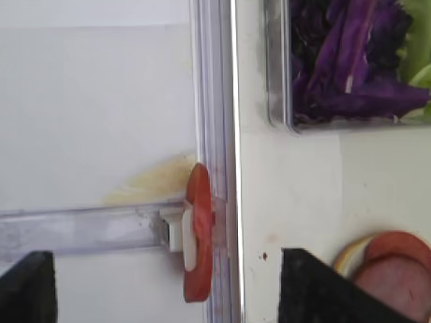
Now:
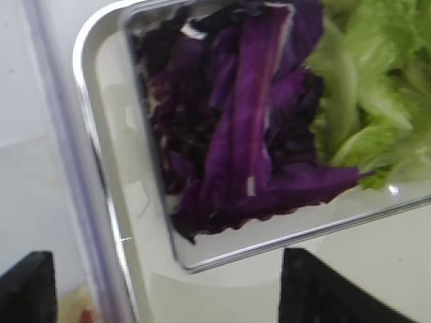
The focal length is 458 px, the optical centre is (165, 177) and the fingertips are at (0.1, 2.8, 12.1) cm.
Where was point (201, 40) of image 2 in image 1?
out of view
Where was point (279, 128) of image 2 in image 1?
[374, 46]
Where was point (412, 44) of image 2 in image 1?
out of view
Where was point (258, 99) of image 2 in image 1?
[366, 15]
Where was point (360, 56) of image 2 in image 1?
out of view
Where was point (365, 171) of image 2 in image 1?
out of view
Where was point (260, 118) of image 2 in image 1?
[366, 30]
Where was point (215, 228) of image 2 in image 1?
[313, 116]
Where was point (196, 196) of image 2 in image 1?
[304, 86]
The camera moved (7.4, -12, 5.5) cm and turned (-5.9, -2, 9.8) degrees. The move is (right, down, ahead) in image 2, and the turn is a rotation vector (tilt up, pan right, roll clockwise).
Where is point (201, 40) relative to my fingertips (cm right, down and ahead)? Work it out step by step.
Match in image 1: out of view, so can't triangulate
Depth ≈ 23.9 cm
Right of the camera = (x − centre x) × depth ÷ focal length = (201 − 165) × 23.9 ÷ 458 = 1.9 cm
Down from the camera = (y − centre y) × depth ÷ focal length = (40 − 177) × 23.9 ÷ 458 = -7.1 cm
From the fingertips = (right, down, depth) − fingertips = (1.9, -7.1, 23.9) − (0.1, 2.8, 12.1) = (1.8, -9.9, 11.8) cm
Would closing now pinch that exact spot? no
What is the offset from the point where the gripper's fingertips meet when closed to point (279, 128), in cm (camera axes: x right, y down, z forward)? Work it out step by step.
Match in image 1: (374, 46)
Lens distortion: small
With the camera's turn undone = (374, 46) rotated by (5.9, 2, -9.8) degrees = (371, -47)
Parallax in y = -47 − 128 = -175 px
Pixels from centre = -47 − 177 = -224 px
Depth = (focal length × move down − pixels from centre × move ahead) ÷ parallax = (458 × (-12) − (-224) × 5.5) ÷ (-175) = (-5496 − (-1232)) ÷ (-175) = -4264 ÷ (-175) = 24.4 cm
Right of the camera = (x − centre x) × depth ÷ focal length = (279 − 165) × 24.4 ÷ 458 = 6.1 cm
Down from the camera = (y − centre y) × depth ÷ focal length = (128 − 177) × 24.4 ÷ 458 = -2.6 cm
From the fingertips = (right, down, depth) − fingertips = (6.1, -2.6, 24.4) − (0.1, 2.8, 12.1) = (6.0, -5.4, 12.3) cm
Would closing now pinch that exact spot? no
